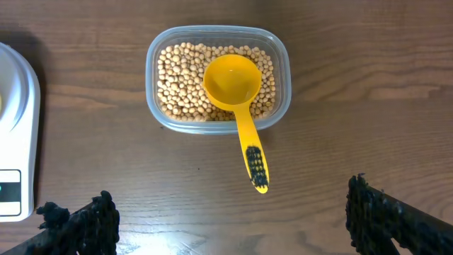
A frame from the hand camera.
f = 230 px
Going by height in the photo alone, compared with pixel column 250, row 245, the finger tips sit higher.
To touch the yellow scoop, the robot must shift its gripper 0.7 cm to the right, 0.4 cm up and 19.5 cm forward.
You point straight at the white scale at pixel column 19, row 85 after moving 24.1 cm to the left and 0.4 cm up.
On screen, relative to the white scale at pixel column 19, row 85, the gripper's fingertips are lower.
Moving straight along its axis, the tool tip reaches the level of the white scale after 18.8 cm.
